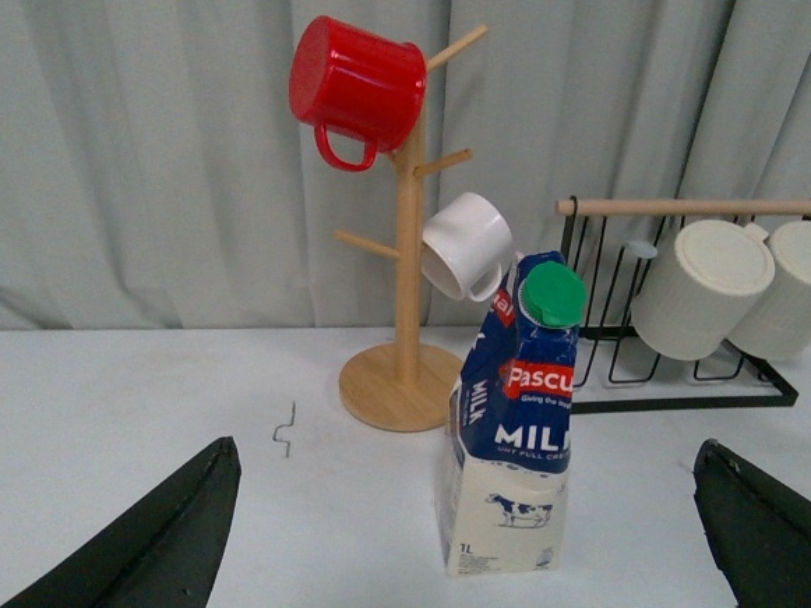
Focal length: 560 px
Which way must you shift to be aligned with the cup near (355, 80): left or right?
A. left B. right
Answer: A.
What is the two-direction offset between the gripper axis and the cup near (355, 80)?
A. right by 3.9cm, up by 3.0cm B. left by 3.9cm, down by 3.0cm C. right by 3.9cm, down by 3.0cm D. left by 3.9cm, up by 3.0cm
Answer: D.
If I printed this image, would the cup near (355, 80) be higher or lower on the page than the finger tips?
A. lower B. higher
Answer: B.
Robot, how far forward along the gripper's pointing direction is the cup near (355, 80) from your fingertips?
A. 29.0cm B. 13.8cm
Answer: A.
